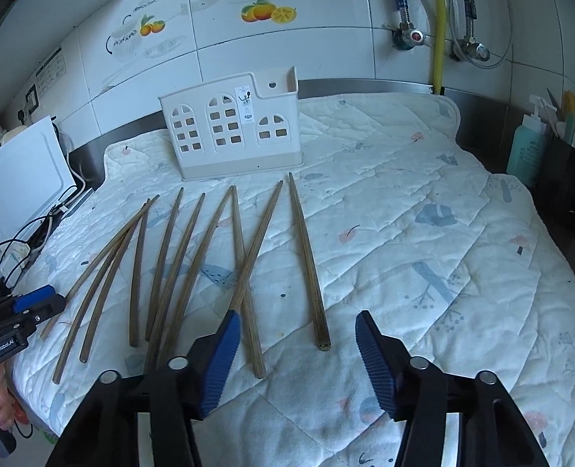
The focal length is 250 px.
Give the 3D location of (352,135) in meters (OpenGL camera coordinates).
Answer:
(0.115, 0.180, -0.419)

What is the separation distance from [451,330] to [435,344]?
0.02m

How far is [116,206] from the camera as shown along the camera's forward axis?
34.7cm

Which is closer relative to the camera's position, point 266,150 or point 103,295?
point 103,295

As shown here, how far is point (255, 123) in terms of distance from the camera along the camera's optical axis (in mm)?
306

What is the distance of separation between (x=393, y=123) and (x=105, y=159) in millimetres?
660

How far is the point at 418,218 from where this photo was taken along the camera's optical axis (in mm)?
217

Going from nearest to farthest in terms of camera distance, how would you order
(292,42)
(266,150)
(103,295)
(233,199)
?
1. (103,295)
2. (233,199)
3. (266,150)
4. (292,42)

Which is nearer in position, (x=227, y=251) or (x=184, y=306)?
(x=184, y=306)

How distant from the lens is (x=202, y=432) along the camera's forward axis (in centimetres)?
9.8

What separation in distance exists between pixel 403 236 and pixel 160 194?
33.4 centimetres

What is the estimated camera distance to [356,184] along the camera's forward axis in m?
0.28

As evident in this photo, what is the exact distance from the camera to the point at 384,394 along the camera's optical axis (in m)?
0.07

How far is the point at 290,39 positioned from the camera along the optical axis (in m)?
0.36

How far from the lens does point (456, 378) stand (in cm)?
6.1

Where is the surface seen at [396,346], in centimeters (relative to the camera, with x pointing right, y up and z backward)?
(4.1, -4.2, -8.0)

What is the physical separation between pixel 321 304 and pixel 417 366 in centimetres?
9.4

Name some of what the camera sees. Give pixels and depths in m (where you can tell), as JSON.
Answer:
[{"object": "teal bottle", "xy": [526, 147]}, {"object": "mat", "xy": [202, 248], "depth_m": 0.220}, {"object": "dark tool holder", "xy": [565, 170]}]
